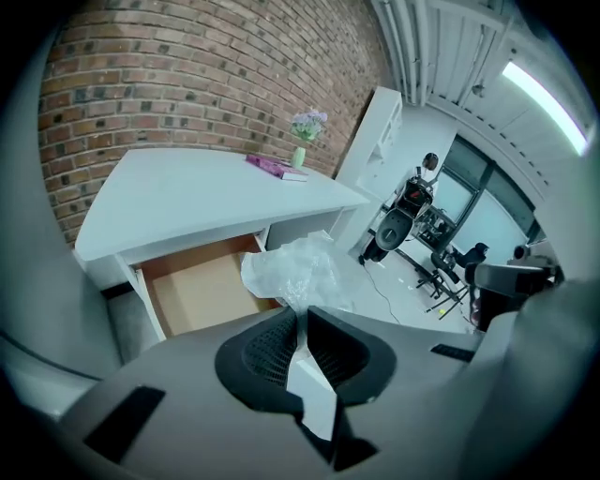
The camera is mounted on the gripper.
**Question:** What depth does the camera see pixel (201,292) at?
(A) 321 millimetres
(B) 171 millimetres
(C) 604 millimetres
**Answer:** (A) 321 millimetres

**Question:** Give the depth of pixel (313,134) relative to the camera.
(A) 303 millimetres
(B) 621 millimetres
(C) 148 millimetres
(D) 1273 millimetres
**Answer:** (B) 621 millimetres

**Question:** Please report the distance between the lens and pixel (203,305).
(A) 157 millimetres
(B) 79 millimetres
(C) 311 millimetres
**Answer:** (C) 311 millimetres

**Question:** What is the depth value of pixel (334,108)?
(A) 1926 millimetres
(B) 979 millimetres
**Answer:** (B) 979 millimetres

**Question:** Could you estimate how far pixel (214,205) is from the camera?
(A) 396 millimetres
(B) 217 millimetres
**Answer:** (B) 217 millimetres

